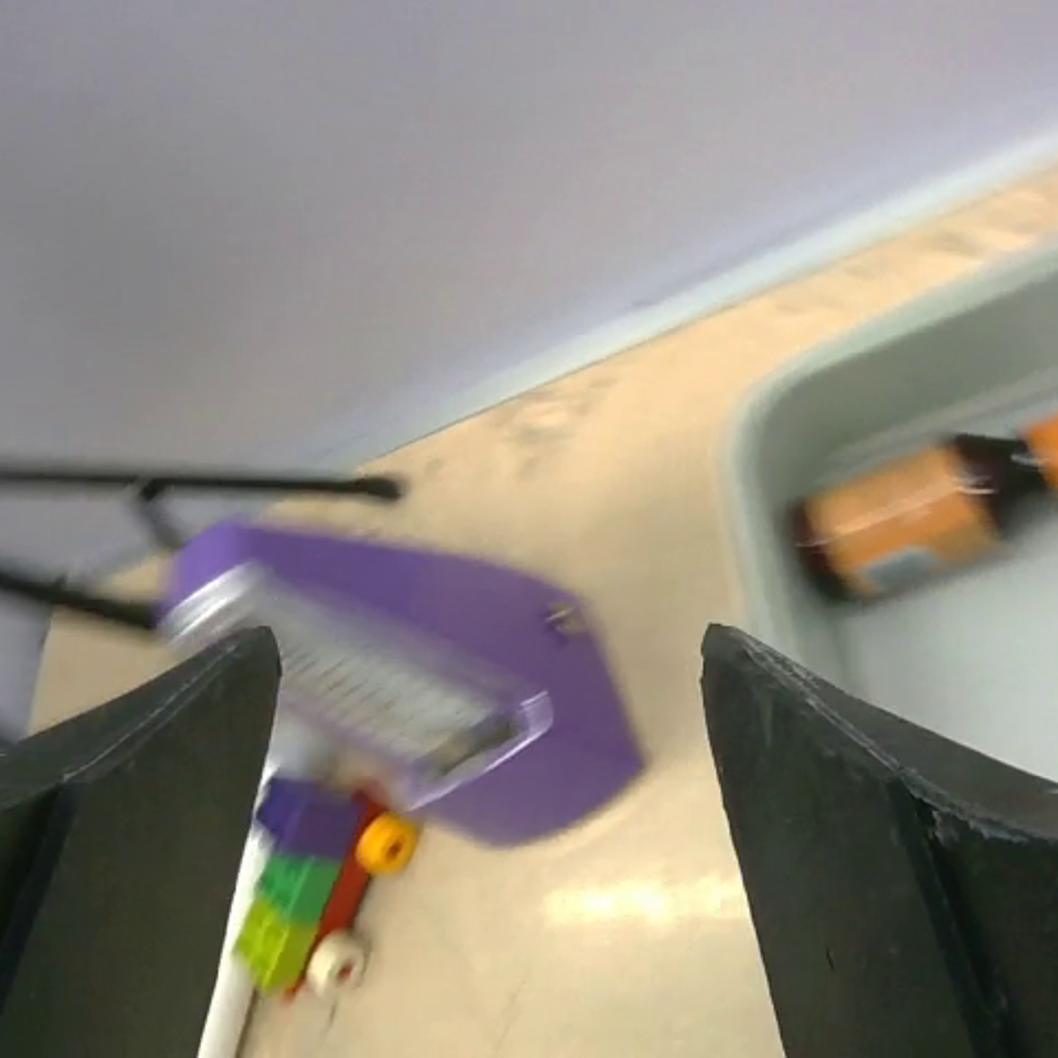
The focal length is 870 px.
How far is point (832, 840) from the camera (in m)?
0.091
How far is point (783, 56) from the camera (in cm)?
35.3
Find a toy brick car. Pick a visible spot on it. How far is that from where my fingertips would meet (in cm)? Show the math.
Where the fingertips would meet: pixel (483, 647), depth ≈ 14.9 cm
Toy brick car: pixel (338, 838), depth ≈ 42.6 cm
Forward = object depth - fingertip depth = 42.6 - 14.9 = 27.7 cm
Right of the fingertips ≈ -7.4 cm
Down from the fingertips ≈ 12.8 cm
Straight-line distance = √(forward² + right² + down²) = √(27.7² + (-7.4)² + 12.8²) = 31.4 cm
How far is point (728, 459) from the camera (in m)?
0.320
